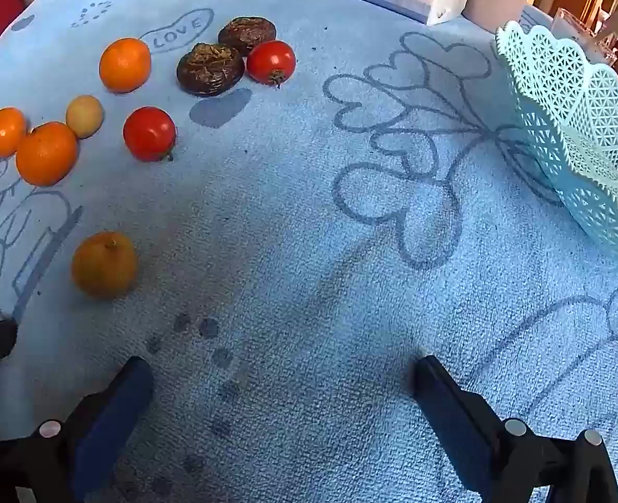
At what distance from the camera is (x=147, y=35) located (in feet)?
0.678

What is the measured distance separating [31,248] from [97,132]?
82mm

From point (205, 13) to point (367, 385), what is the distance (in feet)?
1.003

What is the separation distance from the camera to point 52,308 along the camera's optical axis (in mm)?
107

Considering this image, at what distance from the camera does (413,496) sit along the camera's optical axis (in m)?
0.086

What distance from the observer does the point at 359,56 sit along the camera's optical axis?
0.612 feet

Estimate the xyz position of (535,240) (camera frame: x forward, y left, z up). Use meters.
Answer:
(0.132, -0.115, 0.007)

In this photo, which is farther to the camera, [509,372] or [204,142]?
[204,142]

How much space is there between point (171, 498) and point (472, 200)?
17.8cm

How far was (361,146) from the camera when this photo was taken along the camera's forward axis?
15.1 centimetres

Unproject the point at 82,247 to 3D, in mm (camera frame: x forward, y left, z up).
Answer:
(103, 89, 3)

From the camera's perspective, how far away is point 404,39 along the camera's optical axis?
20.0 centimetres

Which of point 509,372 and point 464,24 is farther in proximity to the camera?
point 464,24

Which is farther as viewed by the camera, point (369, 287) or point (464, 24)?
point (464, 24)

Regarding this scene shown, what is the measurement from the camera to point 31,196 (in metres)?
0.134

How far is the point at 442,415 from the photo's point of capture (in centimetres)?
8.4

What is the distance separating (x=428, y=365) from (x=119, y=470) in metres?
0.118
